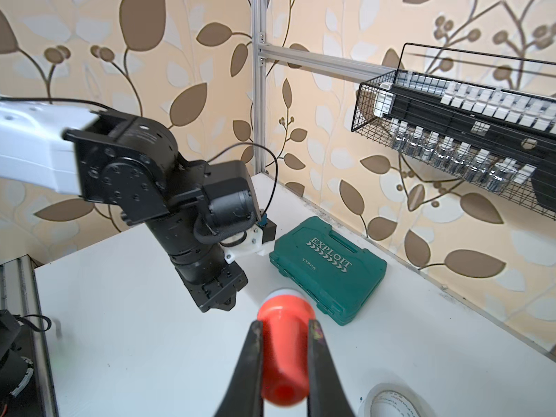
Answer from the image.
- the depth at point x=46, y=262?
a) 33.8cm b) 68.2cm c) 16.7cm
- b)
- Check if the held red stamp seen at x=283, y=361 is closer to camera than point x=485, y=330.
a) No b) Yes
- b)
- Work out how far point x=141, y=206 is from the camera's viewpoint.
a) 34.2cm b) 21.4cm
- b)
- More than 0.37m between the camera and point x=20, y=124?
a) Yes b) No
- b)
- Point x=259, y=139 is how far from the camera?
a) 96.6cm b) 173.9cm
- a)
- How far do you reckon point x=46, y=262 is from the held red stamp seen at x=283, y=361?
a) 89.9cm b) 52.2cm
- a)
